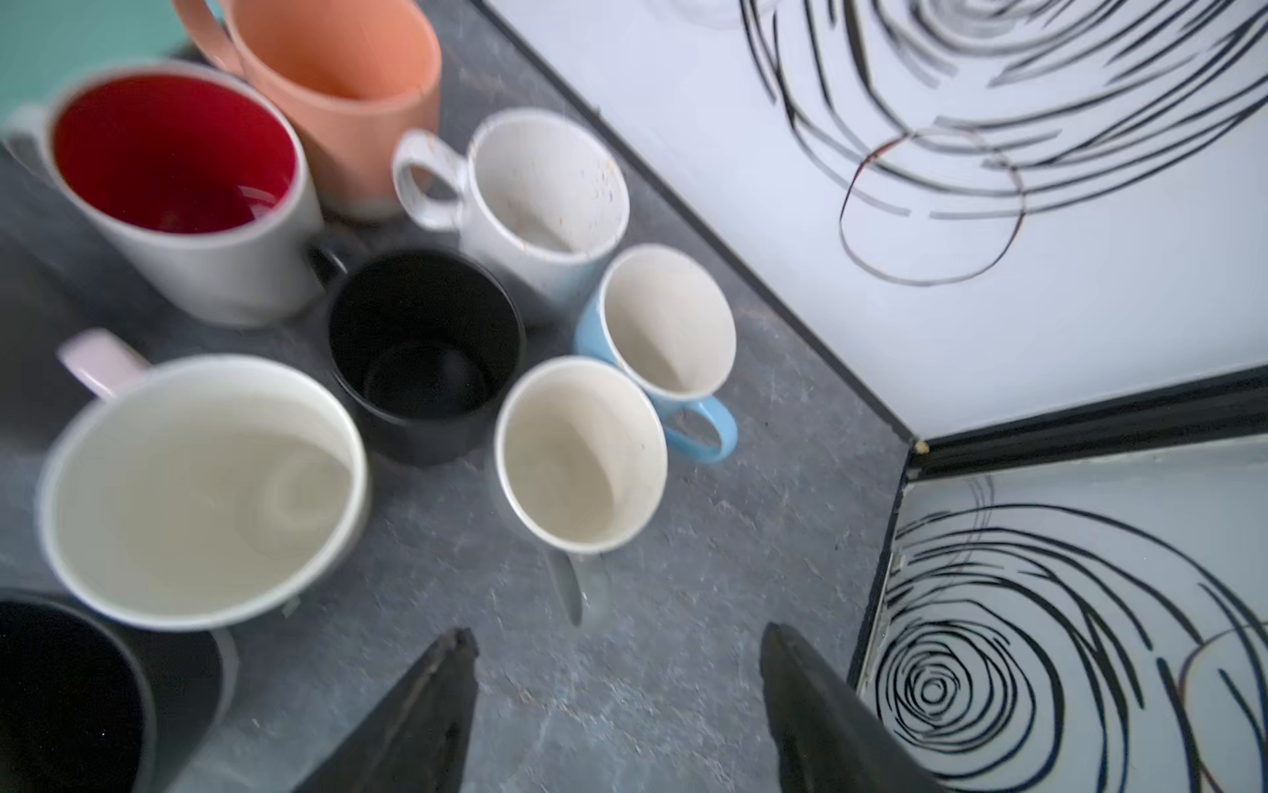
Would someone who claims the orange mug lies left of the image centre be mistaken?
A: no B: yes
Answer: A: no
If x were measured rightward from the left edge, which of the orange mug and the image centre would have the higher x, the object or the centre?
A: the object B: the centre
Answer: B: the centre
